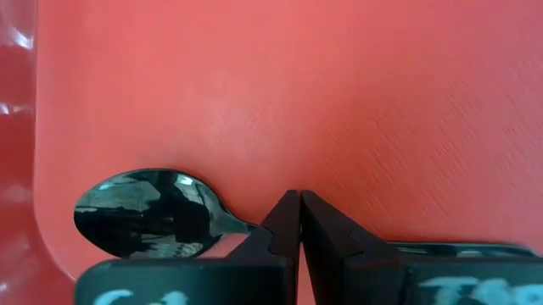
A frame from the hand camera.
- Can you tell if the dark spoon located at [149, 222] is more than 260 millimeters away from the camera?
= no
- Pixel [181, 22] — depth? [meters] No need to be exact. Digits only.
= 0.11
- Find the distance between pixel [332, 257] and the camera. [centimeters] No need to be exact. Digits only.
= 7
